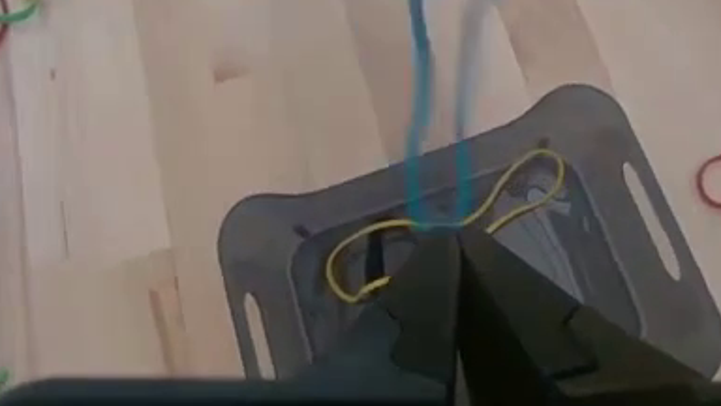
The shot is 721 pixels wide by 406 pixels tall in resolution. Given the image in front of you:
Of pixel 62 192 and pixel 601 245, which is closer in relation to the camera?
pixel 601 245

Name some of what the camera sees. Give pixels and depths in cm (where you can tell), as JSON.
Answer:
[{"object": "yellow band", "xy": [359, 258]}, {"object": "dark grey tray", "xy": [635, 277], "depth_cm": 31.3}, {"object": "blue rubber band", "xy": [434, 49]}]

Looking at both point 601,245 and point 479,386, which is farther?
point 601,245

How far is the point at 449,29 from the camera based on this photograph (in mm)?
373

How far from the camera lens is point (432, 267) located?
0.087 metres

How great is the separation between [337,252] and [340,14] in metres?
0.155

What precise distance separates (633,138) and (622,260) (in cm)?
8.6

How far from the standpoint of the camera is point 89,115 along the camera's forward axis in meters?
0.405

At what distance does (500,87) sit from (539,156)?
0.050 metres

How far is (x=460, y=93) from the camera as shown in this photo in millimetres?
362

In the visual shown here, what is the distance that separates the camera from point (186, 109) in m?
0.393

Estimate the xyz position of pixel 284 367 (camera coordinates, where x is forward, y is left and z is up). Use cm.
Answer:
(30.8, 3.7, -8.0)

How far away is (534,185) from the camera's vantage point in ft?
1.119

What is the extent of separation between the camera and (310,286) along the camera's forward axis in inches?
13.69

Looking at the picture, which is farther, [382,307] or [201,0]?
[201,0]

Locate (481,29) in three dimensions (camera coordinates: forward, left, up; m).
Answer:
(0.369, -0.076, 0.108)

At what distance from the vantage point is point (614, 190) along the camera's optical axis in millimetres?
301

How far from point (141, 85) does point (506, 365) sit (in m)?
0.378
